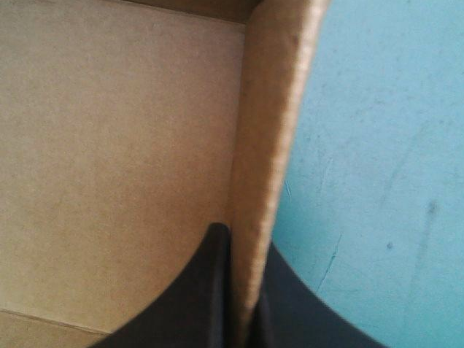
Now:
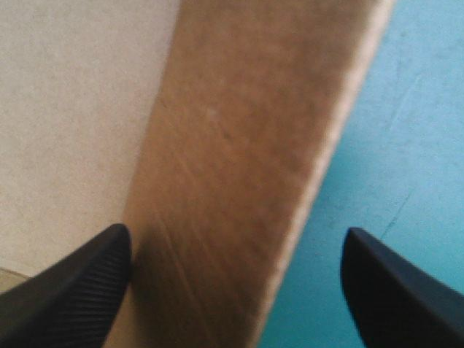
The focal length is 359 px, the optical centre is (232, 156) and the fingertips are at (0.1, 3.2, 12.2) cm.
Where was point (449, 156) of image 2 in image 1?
[360, 207]
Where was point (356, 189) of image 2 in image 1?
[306, 233]
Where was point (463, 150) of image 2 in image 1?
[368, 203]
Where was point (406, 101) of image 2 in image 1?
[327, 174]
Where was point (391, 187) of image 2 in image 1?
[328, 231]
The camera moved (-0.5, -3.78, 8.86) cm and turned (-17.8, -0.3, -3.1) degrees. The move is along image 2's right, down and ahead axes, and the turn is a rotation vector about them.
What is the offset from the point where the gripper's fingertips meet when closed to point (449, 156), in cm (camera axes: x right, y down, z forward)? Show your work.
In image 1: (360, 207)
Lens distortion: small
With the camera's turn undone = (360, 207) rotated by (17.8, 0.3, 3.1) degrees = (362, 102)
Parallax in x = 362 - 449 = -87 px
Pixels from centre = 362 - 232 = 130 px
Depth = (focal length * move right - pixels from centre * move ahead) / parallax = (359 * (-0.5) - 130 * 8.86) / (-87) = (-179.5 - 1151.8) / (-87) = -1331.3 / (-87) = 15.3 cm
Right of the camera = (x - centre x) * depth / focal length = (449 - 232) * 15.3 / 359 = 9.2 cm
Down from the camera = (y - centre y) * depth / focal length = (156 - 156) * 15.3 / 359 = 0.0 cm
From the fingertips = (right, down, depth) - fingertips = (9.2, 0.0, 15.3) - (0.1, 3.2, 12.2) = (9.1, -3.2, 3.1) cm
Between the fingers? no
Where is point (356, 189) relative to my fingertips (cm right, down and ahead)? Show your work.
In image 1: (306, 233)
Lens distortion: small
With the camera's turn undone = (306, 233) rotated by (17.8, 0.3, 3.1) degrees = (305, 124)
Parallax in y = 124 - 189 = -65 px
Pixels from centre = 124 - 156 = -32 px
Depth = (focal length * move down - pixels from centre * move ahead) / parallax = (359 * (-3.78) - (-32) * 8.86) / (-65) = (-1357.02 - (-283.52)) / (-65) = -1073.5 / (-65) = 16.5 cm
Right of the camera = (x - centre x) * depth / focal length = (356 - 232) * 16.5 / 359 = 5.7 cm
Down from the camera = (y - centre y) * depth / focal length = (189 - 156) * 16.5 / 359 = 1.5 cm
From the fingertips = (right, down, depth) - fingertips = (5.7, 1.5, 16.5) - (0.1, 3.2, 12.2) = (5.6, -1.7, 4.3) cm
Between the fingers? no
